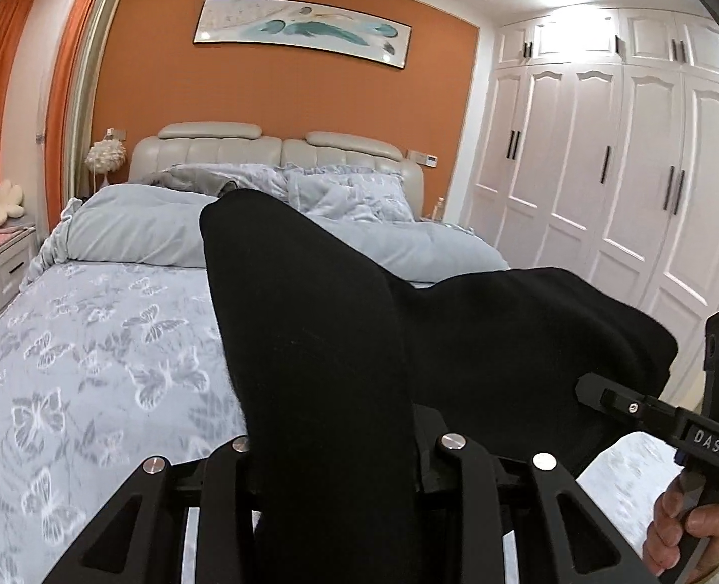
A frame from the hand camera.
<question>what's the real distance the folded grey duvet seen at (139,233) to the spot at pixel (369,493)
Measure in mm.</question>
<answer>1044 millimeters.</answer>
<question>Which one is more distant from the lens: the spot at pixel (472,447) or the folded grey duvet seen at (139,233)?</question>
<answer>The folded grey duvet seen at (139,233).</answer>
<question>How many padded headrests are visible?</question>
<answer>Two</answer>
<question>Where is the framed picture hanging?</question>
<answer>The framed picture is on the orange wall above the headboard.</answer>
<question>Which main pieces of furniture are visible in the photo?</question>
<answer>Bed, wardrobe, bedside cabinet</answer>
